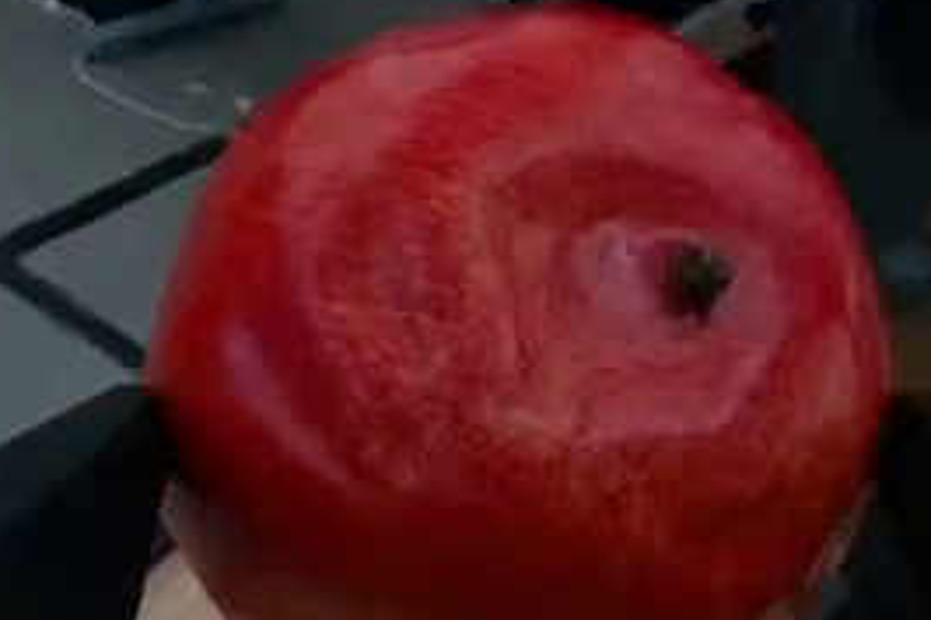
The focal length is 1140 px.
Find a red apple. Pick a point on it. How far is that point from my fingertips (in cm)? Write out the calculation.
Where the fingertips would meet: at (543, 450), depth ≈ 11.0 cm
Red apple: at (519, 359), depth ≈ 9.3 cm
Ahead = object depth − fingertip depth = 9.3 − 11.0 = -1.7 cm
Right of the fingertips ≈ -0.3 cm
Down from the fingertips ≈ -1.0 cm
Total distance = √(ahead² + right² + down²) = √((-1.7)² + (-0.3)² + (-1.0)²) = 2.0 cm
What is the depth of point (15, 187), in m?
2.332
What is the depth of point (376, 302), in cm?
9.5
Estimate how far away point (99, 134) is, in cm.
258.4
